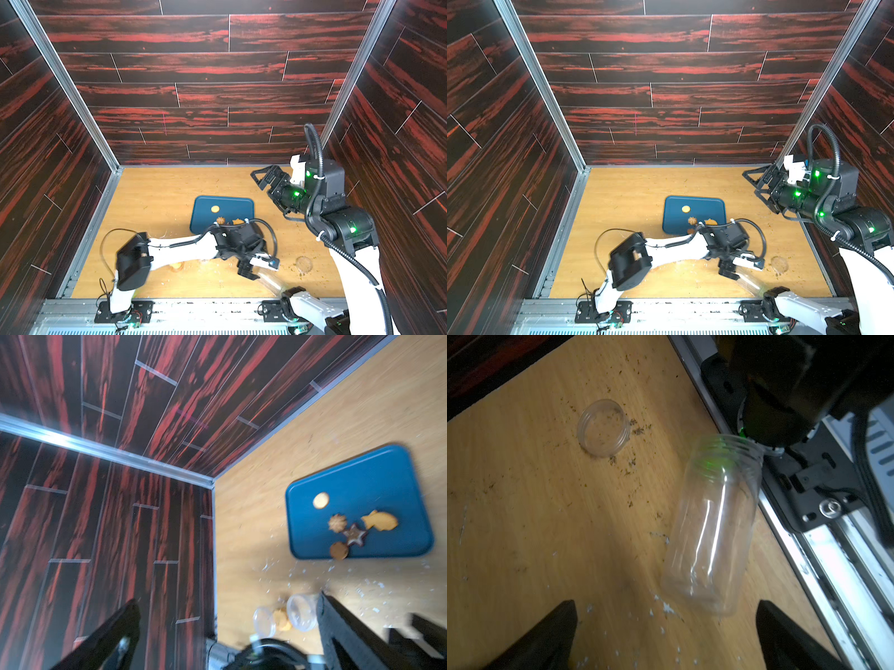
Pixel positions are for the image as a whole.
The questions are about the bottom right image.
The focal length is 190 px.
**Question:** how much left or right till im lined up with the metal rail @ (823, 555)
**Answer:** 141 millimeters right.

